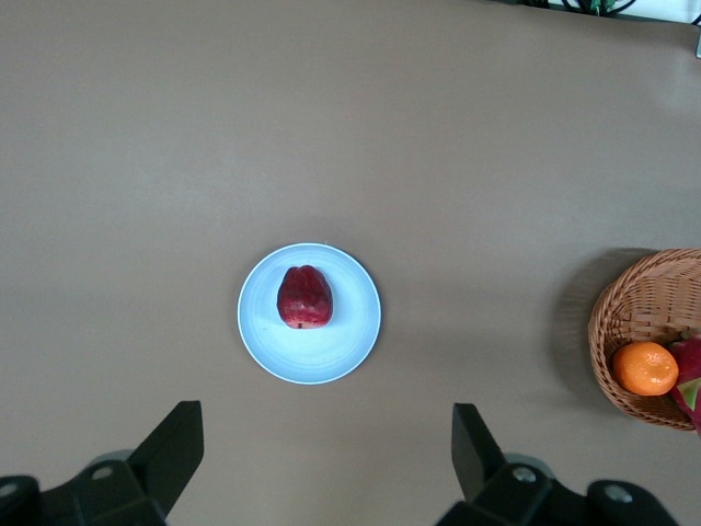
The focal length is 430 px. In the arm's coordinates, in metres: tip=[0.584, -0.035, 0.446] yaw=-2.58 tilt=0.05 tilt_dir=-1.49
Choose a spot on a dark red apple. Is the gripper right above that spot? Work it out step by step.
Dark red apple: at (305, 301)
Where the gripper would land: (340, 298)
Error right in the picture ≈ -0.044 m
Error up in the picture ≈ 0.004 m
Picture right, in the arm's axes = (cos(yaw), sin(yaw)) = (cos(-2.58), sin(-2.58)) = (-0.846, -0.533)
Picture up, in the arm's axes = (-sin(yaw), cos(yaw)) = (0.533, -0.846)
Move = error right * picture right + error up * picture up = -0.044 * (-0.846, -0.533) + 0.004 * (0.533, -0.846) = (0.039, 0.020) m
Goal = tip + move = (0.584, -0.035) + (0.039, 0.020) = (0.623, -0.015) m
Distance to move = sqrt(0.039^2 + 0.020^2) = 0.044 m
Lined up (within 0.02 m)? 0.044 >= 0.02, so no
